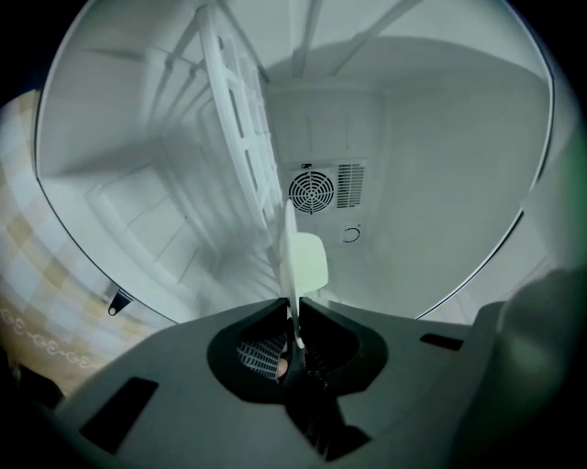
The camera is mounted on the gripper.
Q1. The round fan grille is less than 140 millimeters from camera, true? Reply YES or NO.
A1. NO.

